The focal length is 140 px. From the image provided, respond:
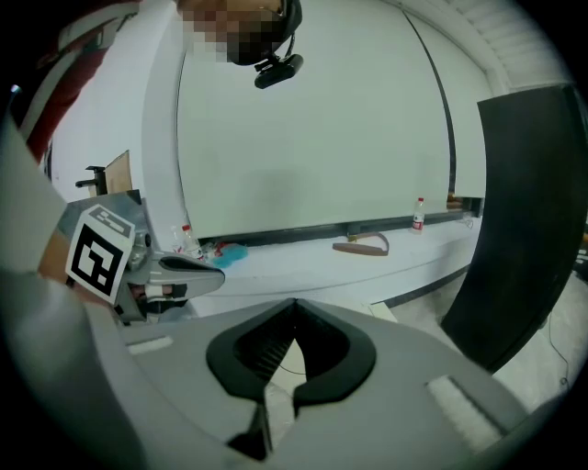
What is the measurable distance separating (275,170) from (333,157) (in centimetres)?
27.4

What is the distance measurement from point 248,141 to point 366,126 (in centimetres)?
56.5

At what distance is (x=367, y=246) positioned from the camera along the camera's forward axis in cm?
60.2

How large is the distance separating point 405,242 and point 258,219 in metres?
0.783

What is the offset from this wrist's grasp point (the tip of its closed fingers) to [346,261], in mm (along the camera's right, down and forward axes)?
(227, 67, 462)

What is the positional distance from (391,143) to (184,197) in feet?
3.658

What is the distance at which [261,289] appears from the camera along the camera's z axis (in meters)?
0.548

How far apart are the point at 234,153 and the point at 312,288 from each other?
69.4 centimetres

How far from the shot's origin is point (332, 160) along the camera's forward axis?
0.589m

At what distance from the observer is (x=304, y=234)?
0.794m

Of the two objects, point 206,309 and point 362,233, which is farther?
point 362,233

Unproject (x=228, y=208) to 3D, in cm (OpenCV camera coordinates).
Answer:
(-32.6, -11.8, 63.3)

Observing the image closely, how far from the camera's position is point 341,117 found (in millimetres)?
520

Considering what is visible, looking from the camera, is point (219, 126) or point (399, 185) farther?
point (399, 185)

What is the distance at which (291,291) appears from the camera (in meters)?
0.567

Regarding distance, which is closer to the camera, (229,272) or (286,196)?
(229,272)

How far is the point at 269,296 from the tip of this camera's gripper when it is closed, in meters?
0.522

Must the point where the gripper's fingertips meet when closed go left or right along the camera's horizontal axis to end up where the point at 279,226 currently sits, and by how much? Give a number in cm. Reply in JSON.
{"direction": "left", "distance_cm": 7.0}

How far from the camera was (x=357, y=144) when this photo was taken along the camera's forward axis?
1.858 ft

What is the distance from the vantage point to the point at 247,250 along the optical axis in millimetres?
730

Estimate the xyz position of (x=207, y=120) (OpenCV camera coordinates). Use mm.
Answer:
(-418, -534, 484)

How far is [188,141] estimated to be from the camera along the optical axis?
50.8cm

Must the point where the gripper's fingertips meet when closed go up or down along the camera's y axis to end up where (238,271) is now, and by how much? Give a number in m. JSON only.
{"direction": "down", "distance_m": 0.113}

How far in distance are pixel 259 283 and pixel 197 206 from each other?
0.500 m

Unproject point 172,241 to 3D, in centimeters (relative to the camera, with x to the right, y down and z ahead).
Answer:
(-55.9, 4.0, 50.9)
